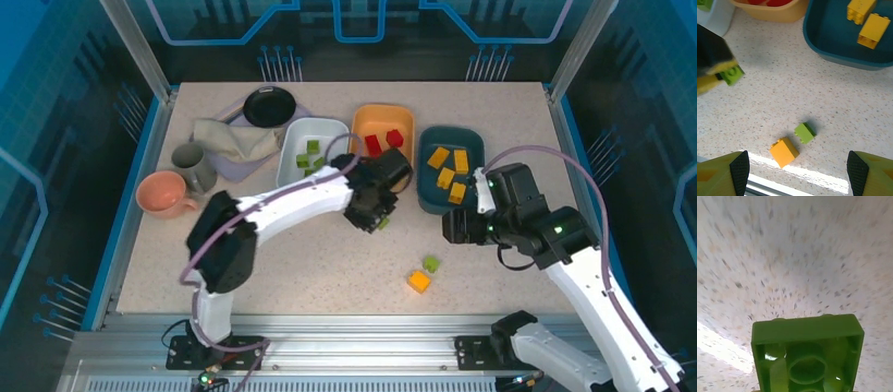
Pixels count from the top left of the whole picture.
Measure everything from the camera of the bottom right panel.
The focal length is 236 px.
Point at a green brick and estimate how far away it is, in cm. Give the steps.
Position in the image: (806, 387)
Endpoints: (760, 387), (854, 383)
Size in the image = √((854 - 760)² + (387 - 383)²) = 94 px
True size ≈ 3.2 cm
Distance from the camera = focal length · true size / size in the image = 236 · 3.2 / 94 = 8.0 cm
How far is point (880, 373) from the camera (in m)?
0.224
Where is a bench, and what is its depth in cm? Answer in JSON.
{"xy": [701, 266], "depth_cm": 14.3}
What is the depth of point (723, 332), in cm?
16.5
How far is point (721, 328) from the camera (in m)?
0.164
